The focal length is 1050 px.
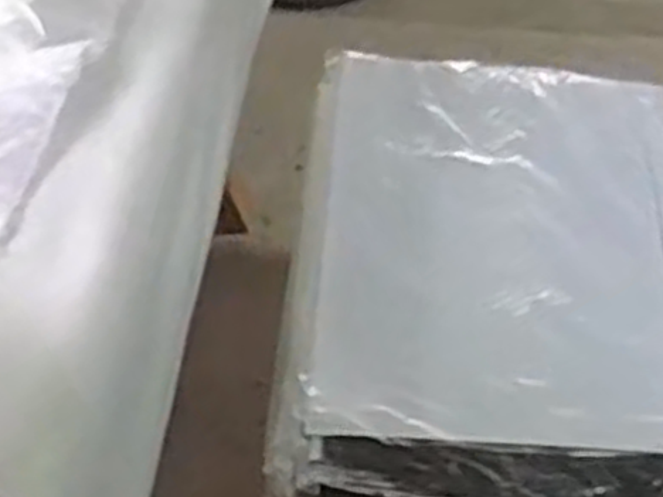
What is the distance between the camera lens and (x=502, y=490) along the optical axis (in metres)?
0.873

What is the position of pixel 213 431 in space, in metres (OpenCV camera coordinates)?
(-0.156, 0.243, 1.394)

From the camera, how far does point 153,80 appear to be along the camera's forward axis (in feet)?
2.856

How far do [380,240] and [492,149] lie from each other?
0.181m

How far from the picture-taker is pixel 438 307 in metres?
1.018

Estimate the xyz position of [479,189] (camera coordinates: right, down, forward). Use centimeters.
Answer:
(15.5, -6.1, 110.0)

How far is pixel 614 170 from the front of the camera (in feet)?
3.550

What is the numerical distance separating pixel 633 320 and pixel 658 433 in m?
0.121

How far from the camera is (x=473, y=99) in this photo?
3.845 feet

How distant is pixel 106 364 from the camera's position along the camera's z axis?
2.407 ft

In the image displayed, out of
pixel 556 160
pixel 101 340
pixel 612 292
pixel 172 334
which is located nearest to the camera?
pixel 101 340

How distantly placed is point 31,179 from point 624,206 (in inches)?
22.76

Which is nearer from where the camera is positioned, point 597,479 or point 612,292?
point 597,479

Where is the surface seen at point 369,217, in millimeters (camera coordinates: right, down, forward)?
(39, -30, 1069)

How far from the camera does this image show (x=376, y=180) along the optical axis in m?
1.098

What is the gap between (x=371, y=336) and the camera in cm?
99.1

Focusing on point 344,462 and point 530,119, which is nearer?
point 344,462

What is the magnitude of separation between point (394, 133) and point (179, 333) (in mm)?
384

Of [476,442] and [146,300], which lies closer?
[146,300]

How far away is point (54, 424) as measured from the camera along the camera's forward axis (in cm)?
68.5

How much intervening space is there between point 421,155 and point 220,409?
48.5 centimetres

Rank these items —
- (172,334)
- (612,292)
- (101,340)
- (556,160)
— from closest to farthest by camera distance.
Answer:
(101,340) < (172,334) < (612,292) < (556,160)

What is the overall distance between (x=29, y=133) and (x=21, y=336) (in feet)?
0.542
